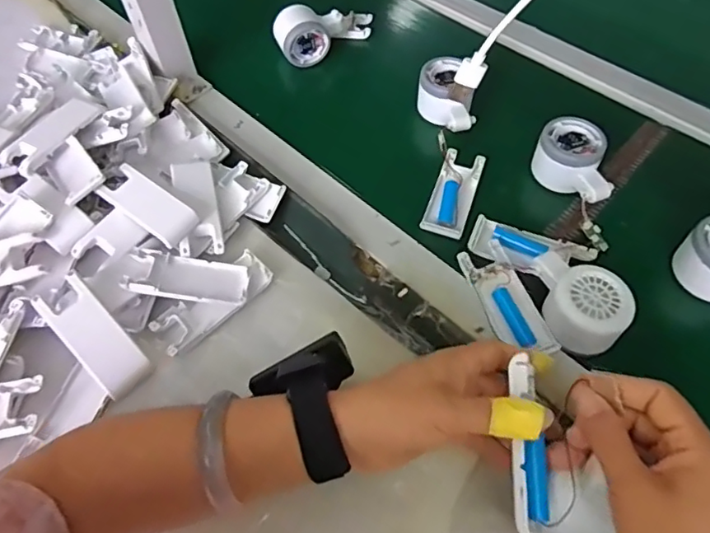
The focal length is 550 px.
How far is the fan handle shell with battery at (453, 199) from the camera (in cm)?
53.5
